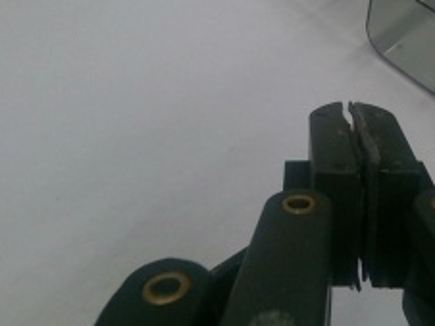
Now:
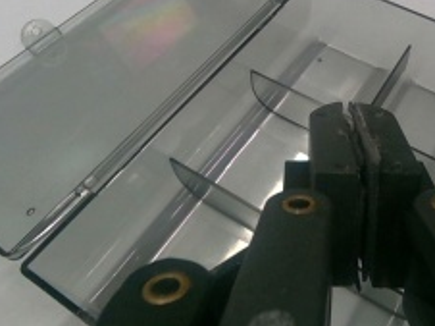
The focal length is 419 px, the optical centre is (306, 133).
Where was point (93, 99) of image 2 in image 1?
out of view
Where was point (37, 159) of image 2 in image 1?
out of view
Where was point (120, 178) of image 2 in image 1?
out of view
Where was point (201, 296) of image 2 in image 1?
on the gripper
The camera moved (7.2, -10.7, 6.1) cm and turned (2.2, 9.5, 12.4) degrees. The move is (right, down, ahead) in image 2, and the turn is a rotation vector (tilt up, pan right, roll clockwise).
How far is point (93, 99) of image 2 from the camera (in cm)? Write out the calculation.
Same point in image 1: out of view, so can't triangulate
Depth ≈ 22.2 cm
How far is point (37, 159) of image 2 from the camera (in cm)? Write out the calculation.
Same point in image 1: out of view, so can't triangulate
Depth ≈ 20.0 cm
